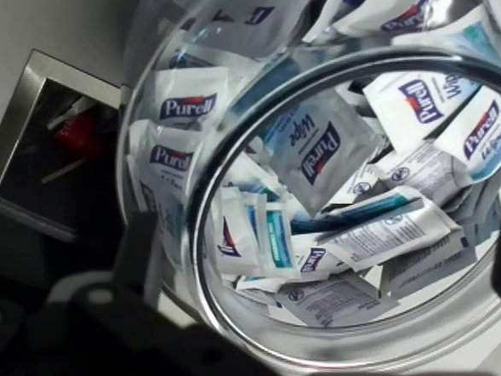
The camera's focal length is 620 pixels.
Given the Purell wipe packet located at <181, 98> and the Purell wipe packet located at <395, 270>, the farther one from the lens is the Purell wipe packet located at <395, 270>.
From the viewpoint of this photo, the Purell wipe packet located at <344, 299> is 0.35 m away.
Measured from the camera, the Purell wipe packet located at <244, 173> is 0.30 m away.
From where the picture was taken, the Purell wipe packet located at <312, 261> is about 0.35 m away.
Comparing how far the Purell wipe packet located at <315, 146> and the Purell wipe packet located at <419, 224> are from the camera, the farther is the Purell wipe packet located at <419, 224>.
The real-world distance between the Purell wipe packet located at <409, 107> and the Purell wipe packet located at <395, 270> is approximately 0.12 m.
